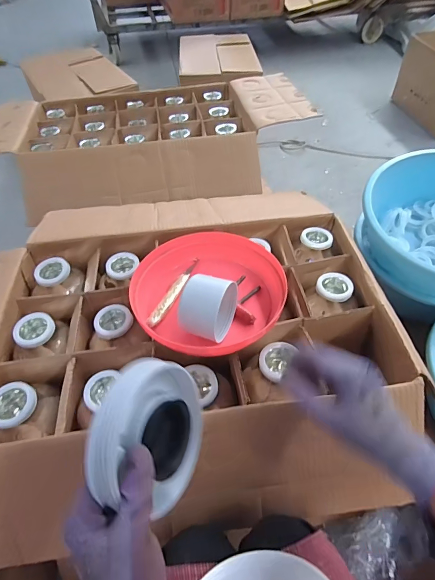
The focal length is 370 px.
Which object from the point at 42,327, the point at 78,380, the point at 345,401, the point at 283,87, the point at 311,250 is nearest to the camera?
the point at 345,401

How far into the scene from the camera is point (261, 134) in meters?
1.905

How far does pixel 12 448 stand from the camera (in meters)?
0.462

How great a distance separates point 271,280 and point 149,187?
45.9 centimetres

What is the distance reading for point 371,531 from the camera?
1.970ft

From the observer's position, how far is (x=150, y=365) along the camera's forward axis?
32.4 centimetres

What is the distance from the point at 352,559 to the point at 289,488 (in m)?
0.266

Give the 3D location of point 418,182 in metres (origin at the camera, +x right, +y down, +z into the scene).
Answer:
(0.467, -0.249, 0.848)

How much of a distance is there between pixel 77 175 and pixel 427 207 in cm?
82.0

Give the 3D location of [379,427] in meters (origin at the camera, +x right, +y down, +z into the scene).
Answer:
(0.144, 0.122, 0.323)

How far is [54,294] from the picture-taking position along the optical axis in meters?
0.631

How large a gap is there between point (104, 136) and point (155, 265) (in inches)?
22.50

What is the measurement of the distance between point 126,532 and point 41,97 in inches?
72.29

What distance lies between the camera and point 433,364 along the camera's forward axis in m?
0.625

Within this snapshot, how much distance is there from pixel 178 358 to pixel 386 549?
0.448 meters

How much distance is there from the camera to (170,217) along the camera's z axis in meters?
0.727

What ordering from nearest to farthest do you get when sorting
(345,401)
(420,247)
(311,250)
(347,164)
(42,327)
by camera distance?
1. (345,401)
2. (42,327)
3. (311,250)
4. (420,247)
5. (347,164)

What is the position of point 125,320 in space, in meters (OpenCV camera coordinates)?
(-0.142, 0.047, 0.566)

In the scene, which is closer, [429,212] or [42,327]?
[42,327]

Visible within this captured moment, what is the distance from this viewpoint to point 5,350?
1.901ft

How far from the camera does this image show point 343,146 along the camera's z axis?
1.995 meters

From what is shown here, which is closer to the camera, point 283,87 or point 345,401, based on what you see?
point 345,401

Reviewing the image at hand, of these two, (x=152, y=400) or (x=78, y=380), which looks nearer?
(x=152, y=400)
